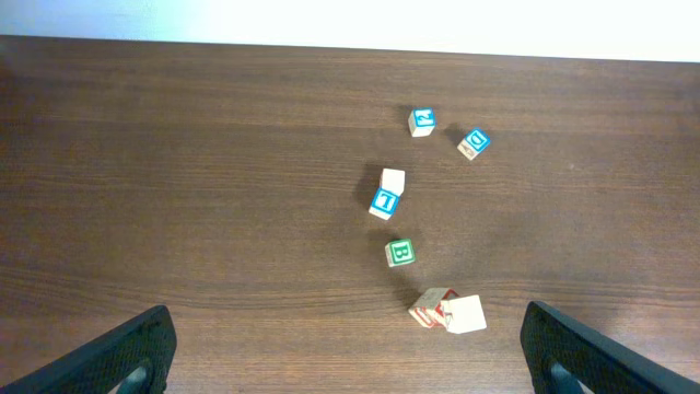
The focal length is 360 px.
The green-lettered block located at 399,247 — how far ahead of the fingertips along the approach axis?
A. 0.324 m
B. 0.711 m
A. 0.324 m
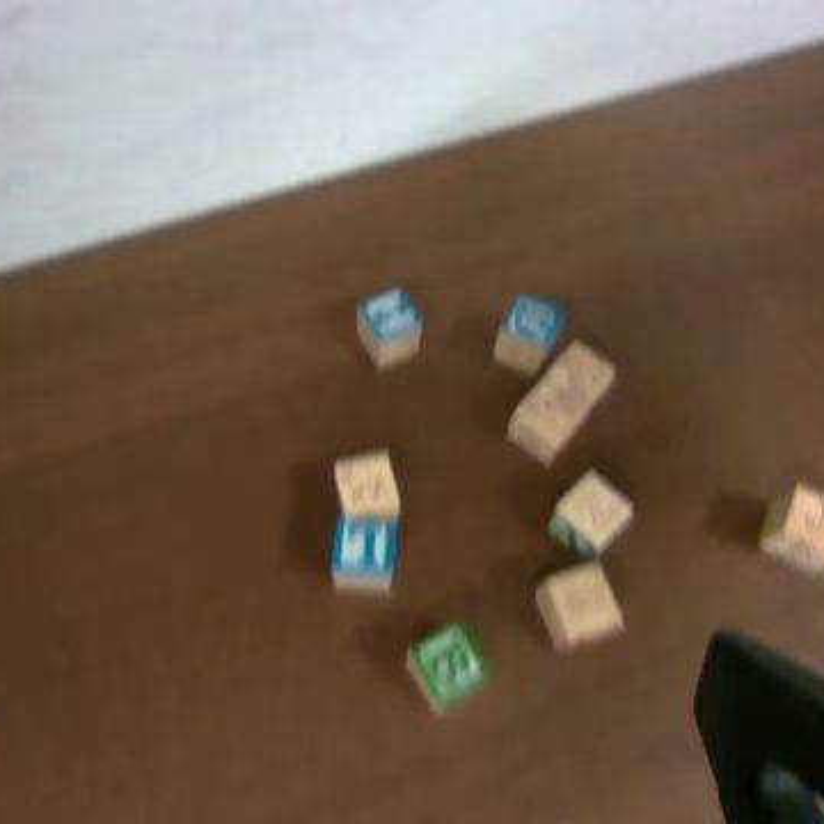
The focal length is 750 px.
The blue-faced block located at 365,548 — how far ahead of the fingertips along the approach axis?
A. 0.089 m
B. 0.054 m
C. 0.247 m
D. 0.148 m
C. 0.247 m
